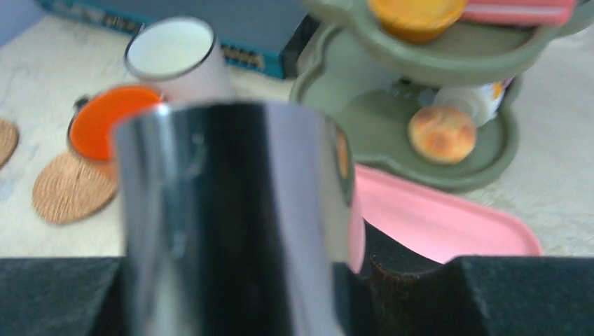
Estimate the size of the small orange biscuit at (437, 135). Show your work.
Physical size: about 6.3 cm
Edges: (408, 135), (476, 135)
Apparent size = 476 - 408 = 68 px
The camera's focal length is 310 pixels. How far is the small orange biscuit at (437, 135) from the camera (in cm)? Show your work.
Distance from the camera = focal length * physical size / apparent size = 310 * 6.3 / 68 = 28.7 cm
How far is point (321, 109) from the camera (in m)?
0.35
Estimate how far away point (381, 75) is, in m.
0.38
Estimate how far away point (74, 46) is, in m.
0.46
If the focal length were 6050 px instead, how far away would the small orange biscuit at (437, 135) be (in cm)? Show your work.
Distance from the camera = focal length * physical size / apparent size = 6050 * 6.3 / 68 = 560.5 cm
